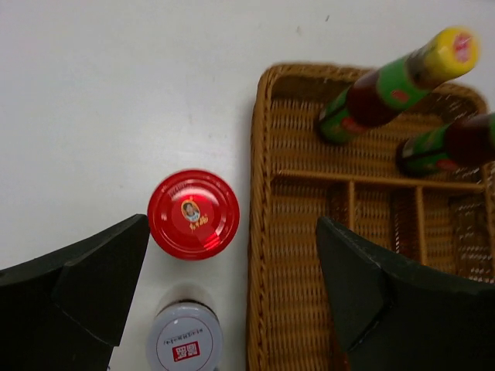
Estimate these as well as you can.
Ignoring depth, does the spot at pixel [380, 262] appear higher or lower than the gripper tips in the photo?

lower

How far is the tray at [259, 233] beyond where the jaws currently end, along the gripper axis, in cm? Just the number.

7.3

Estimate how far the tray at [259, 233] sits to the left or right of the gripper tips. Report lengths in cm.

right by 2.2

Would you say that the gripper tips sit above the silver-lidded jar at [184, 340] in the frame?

yes

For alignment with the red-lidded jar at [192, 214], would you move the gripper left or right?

left

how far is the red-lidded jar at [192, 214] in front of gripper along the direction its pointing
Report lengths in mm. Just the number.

40

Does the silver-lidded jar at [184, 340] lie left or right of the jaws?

left

